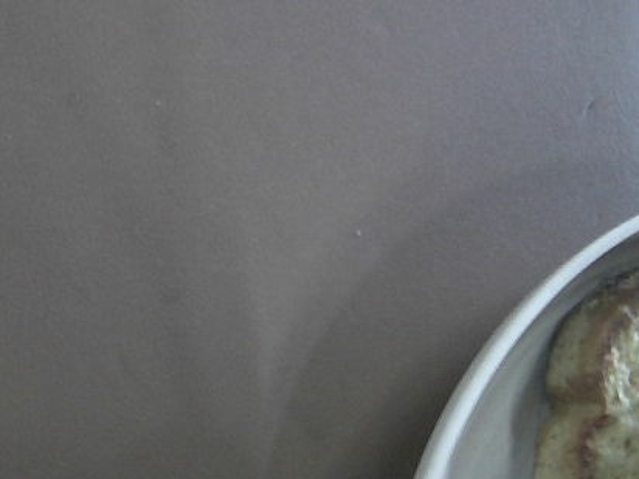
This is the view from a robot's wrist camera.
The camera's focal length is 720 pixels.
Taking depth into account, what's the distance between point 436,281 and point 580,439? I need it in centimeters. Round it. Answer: Approximately 5cm.
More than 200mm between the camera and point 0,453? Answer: No.
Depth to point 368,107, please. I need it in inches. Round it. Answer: Approximately 7in.
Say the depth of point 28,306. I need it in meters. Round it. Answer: Approximately 0.15m.
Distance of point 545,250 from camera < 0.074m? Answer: No.
